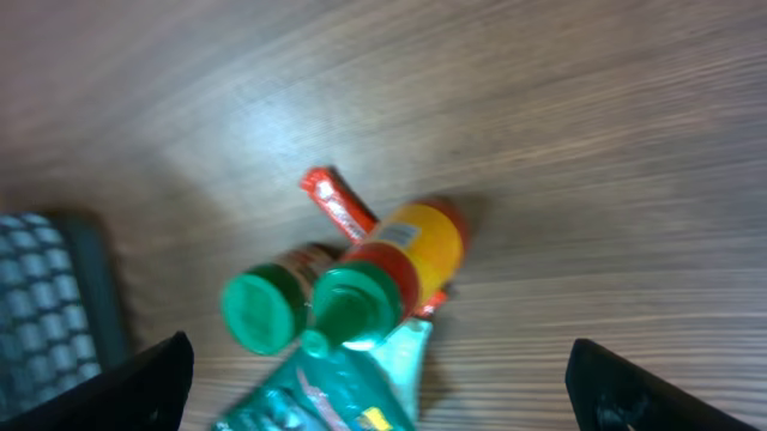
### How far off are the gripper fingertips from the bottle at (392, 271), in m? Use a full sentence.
The gap between the jaw tips and the bottle at (392, 271) is about 0.086 m.

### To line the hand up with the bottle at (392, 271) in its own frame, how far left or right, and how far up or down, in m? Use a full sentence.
In the gripper's frame, pointing the fingers straight at the bottle at (392, 271) calls for a shift of 0.005 m right and 0.028 m down.

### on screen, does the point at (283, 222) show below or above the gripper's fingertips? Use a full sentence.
In the image, the point at (283, 222) is above the gripper's fingertips.

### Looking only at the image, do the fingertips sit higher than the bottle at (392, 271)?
No.

